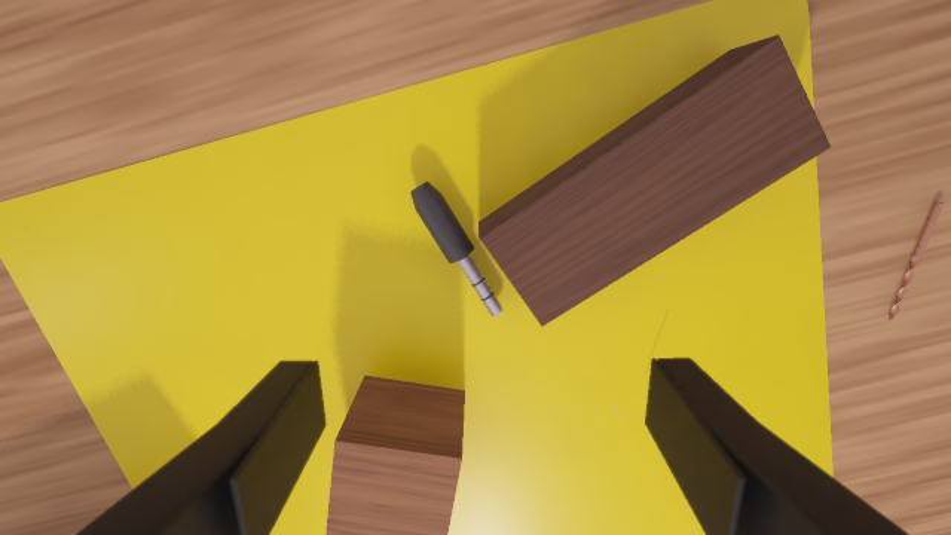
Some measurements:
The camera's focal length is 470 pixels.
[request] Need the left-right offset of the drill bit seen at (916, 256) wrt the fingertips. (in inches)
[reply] Right 7.1 inches
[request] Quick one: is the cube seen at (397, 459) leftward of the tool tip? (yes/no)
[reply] Yes
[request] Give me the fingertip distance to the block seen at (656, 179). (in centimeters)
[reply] 9.7 centimeters
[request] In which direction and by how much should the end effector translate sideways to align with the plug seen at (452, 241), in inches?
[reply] Left 0.5 inches
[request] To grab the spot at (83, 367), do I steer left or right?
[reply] Left
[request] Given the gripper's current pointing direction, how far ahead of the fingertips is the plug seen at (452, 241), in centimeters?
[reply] 8.3 centimeters
